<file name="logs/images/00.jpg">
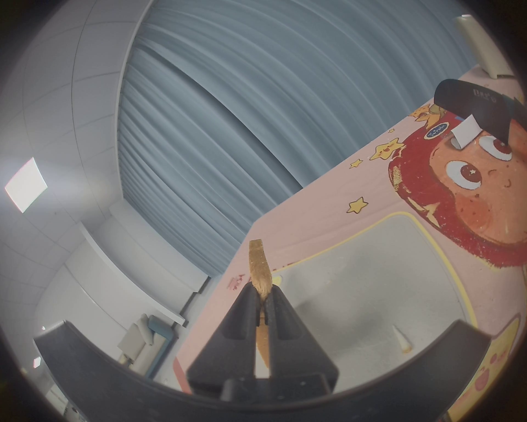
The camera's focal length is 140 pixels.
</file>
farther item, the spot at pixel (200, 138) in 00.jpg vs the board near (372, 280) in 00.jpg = the spot at pixel (200, 138) in 00.jpg
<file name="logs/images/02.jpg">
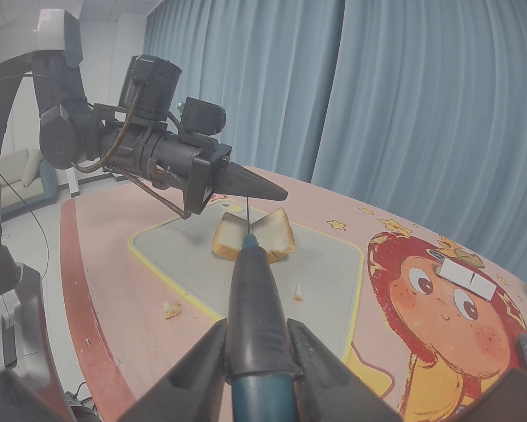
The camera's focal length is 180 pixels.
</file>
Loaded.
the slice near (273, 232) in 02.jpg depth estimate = 20.4 cm
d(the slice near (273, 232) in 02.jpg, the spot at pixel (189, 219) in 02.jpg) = 13.0 cm
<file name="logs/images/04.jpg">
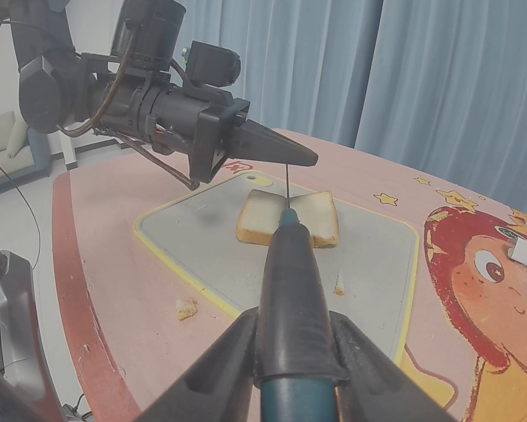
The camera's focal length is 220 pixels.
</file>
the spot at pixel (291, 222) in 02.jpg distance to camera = 29.5 cm
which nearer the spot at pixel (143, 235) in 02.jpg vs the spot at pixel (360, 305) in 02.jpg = the spot at pixel (360, 305) in 02.jpg
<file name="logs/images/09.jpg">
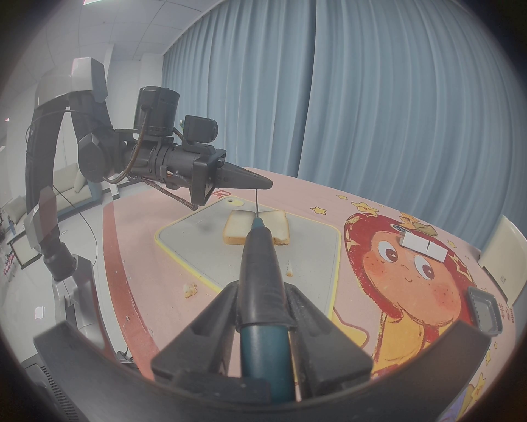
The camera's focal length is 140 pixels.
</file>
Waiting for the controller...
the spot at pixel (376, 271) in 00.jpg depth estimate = 11.3 cm
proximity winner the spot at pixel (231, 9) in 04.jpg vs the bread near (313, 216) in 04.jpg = the bread near (313, 216) in 04.jpg
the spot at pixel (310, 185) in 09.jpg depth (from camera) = 49.1 cm
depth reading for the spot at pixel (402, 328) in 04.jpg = 12.3 cm
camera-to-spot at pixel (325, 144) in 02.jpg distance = 92.3 cm
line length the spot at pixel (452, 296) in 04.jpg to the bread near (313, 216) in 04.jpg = 14.8 cm
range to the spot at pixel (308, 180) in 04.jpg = 33.2 cm
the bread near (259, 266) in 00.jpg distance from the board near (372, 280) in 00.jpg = 11.4 cm
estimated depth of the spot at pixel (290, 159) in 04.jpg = 18.8 cm
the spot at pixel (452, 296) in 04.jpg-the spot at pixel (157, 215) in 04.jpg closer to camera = the spot at pixel (452, 296) in 04.jpg
